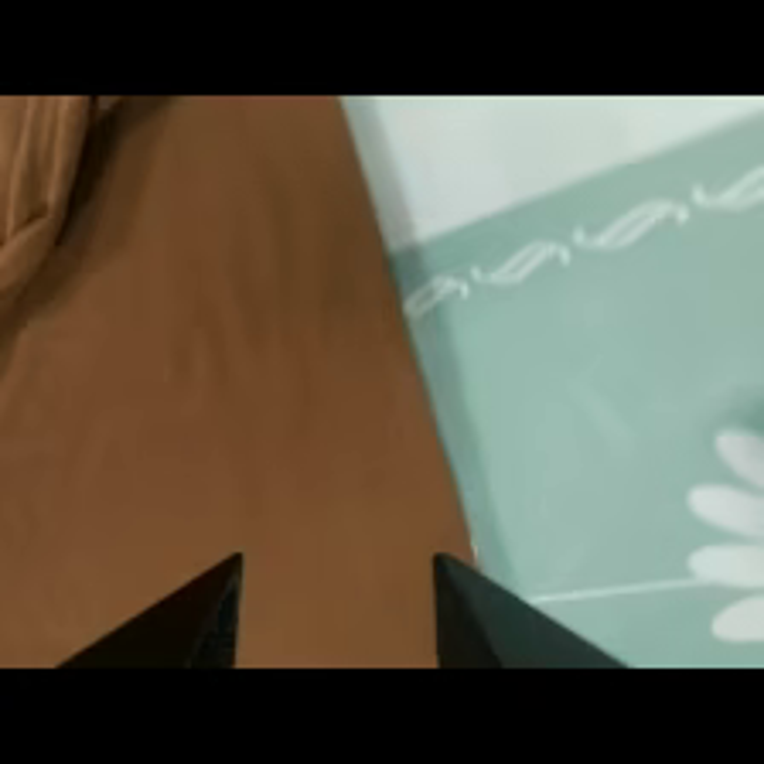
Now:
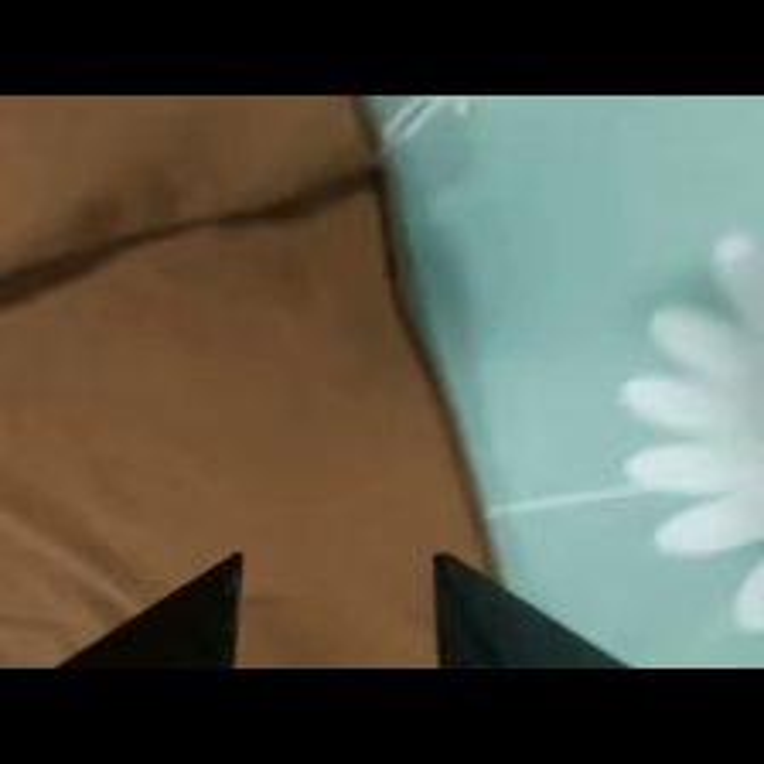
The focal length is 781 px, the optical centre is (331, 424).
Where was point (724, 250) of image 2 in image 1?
out of view
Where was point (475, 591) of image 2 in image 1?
on the gripper
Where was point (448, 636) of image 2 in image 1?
on the gripper
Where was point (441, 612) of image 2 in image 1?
on the gripper
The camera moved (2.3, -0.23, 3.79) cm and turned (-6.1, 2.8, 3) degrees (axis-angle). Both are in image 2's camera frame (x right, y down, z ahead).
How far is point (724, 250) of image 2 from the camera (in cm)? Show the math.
Same point in image 1: out of view, so can't triangulate
Depth: about 18.9 cm
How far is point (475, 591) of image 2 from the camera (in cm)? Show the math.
Same point in image 1: it moves with the camera, so can't triangulate
Depth: about 16.6 cm
